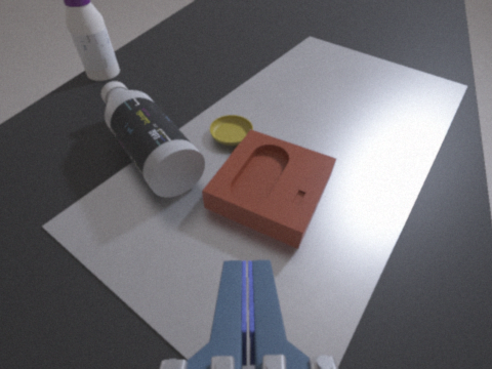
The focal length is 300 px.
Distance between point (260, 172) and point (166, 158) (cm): 9 cm
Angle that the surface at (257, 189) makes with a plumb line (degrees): 90 degrees
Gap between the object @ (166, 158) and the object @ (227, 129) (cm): 4 cm
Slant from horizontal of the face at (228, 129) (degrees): 0 degrees
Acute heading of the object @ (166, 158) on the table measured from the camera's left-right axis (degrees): 54 degrees
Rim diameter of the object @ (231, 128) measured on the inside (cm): 5 cm
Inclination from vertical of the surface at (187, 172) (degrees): 0 degrees
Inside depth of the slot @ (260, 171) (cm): 1 cm
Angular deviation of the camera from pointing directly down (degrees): 41 degrees
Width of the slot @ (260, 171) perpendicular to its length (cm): 4 cm
